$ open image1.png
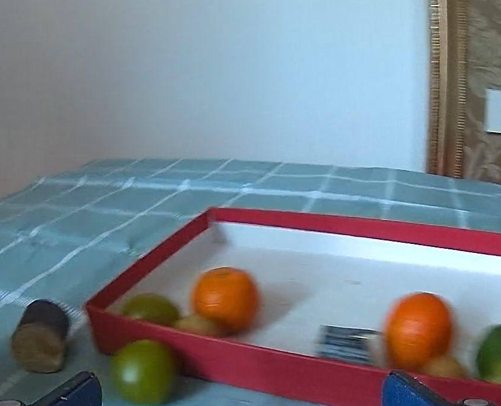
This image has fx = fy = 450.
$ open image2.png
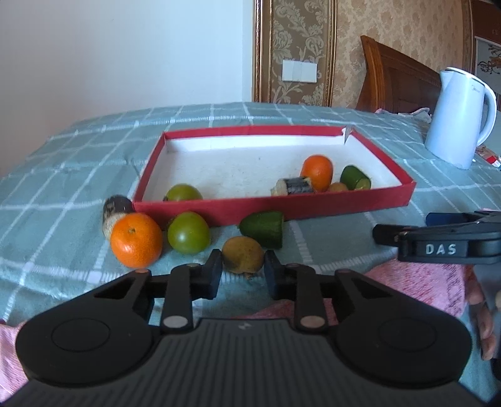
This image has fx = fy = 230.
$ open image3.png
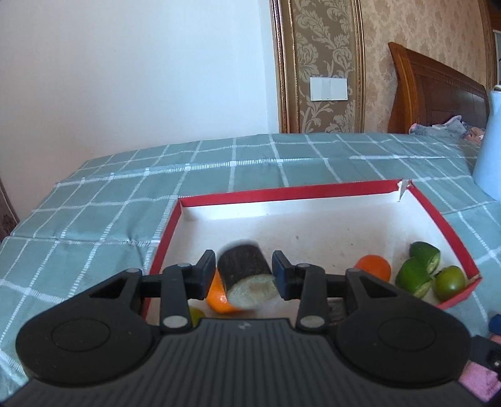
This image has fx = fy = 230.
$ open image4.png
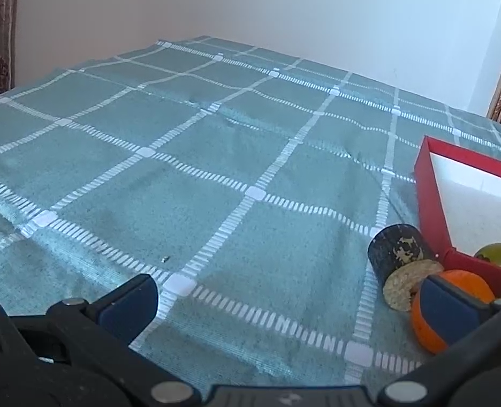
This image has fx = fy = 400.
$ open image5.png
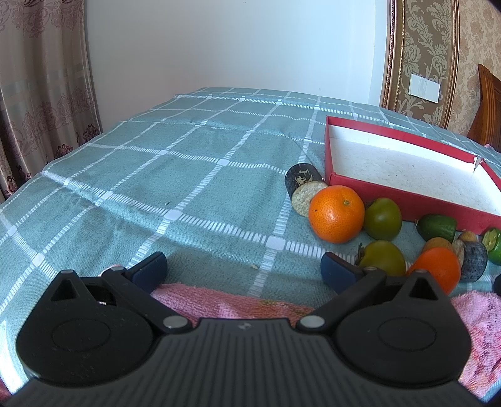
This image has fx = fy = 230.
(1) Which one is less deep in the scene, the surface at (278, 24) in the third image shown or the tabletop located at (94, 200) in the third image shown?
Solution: The tabletop located at (94, 200) in the third image shown.
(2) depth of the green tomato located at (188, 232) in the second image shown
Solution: About 16.6cm.
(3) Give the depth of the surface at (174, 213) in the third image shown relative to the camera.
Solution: About 25.8cm.
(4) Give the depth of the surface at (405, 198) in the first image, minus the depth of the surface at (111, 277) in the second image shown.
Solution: 36.5cm.
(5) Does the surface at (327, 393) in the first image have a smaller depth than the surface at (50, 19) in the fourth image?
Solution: Yes.
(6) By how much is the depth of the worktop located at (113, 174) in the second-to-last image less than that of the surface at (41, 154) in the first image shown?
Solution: 70.1cm.
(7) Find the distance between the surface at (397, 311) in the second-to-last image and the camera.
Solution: About 18.6cm.
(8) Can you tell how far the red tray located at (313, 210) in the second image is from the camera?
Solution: About 21.2cm.
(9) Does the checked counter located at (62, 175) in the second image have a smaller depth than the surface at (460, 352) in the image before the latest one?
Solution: No.
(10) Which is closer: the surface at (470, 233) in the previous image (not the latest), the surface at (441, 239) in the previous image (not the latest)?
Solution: The surface at (441, 239) in the previous image (not the latest).
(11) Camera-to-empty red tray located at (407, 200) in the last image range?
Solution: About 16.1cm.
